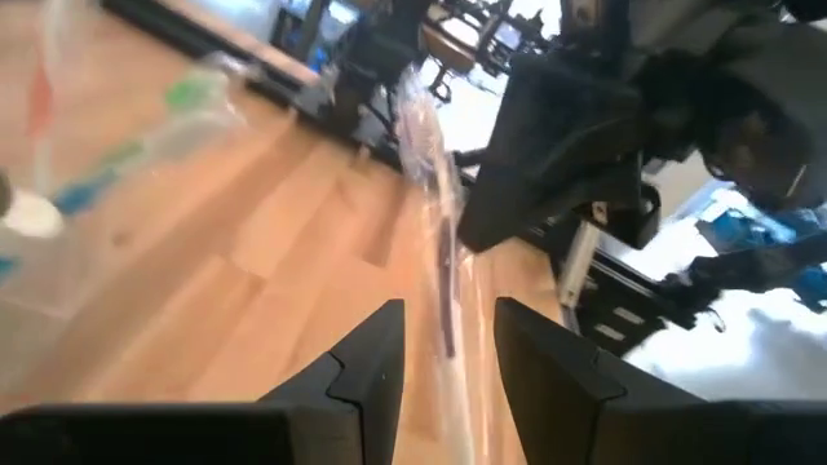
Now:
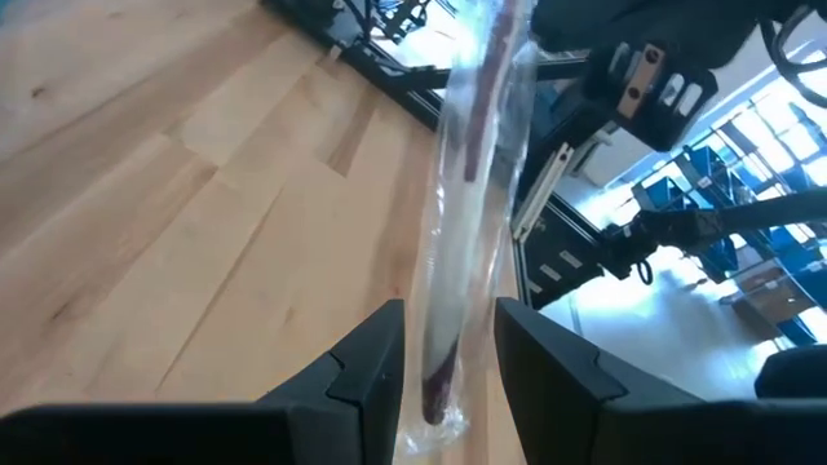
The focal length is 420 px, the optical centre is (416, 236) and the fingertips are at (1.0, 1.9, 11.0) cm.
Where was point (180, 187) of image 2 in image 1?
[235, 303]
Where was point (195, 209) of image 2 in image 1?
[248, 322]
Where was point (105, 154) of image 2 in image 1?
[169, 283]
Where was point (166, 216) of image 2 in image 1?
[223, 332]
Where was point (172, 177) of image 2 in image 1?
[227, 295]
